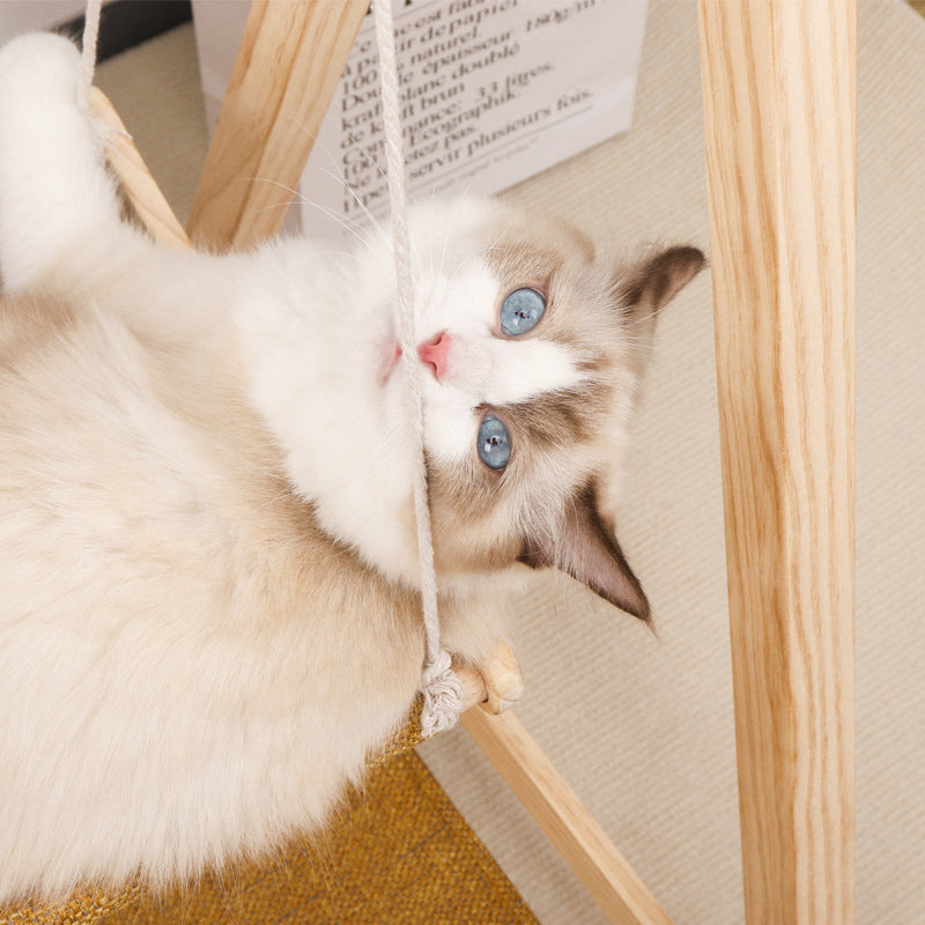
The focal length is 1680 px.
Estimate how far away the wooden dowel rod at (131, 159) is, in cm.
54.6
